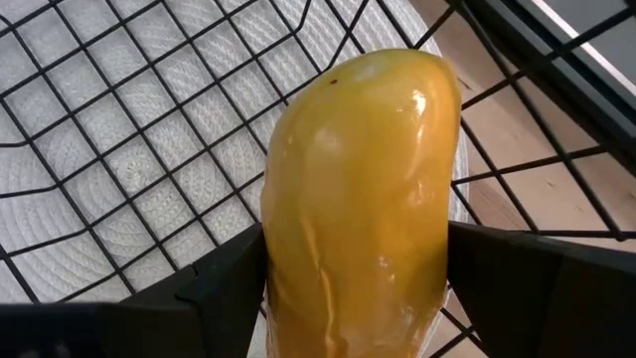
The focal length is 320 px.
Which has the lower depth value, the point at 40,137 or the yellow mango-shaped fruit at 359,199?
The yellow mango-shaped fruit at 359,199
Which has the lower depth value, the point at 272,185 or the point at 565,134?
The point at 272,185
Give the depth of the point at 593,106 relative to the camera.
7.4 in
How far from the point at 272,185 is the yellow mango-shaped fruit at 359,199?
1.0 in
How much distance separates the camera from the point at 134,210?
7.1 in
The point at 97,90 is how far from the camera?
7.2 in
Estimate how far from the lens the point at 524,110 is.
7.7 in
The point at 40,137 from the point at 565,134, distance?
12.3 in
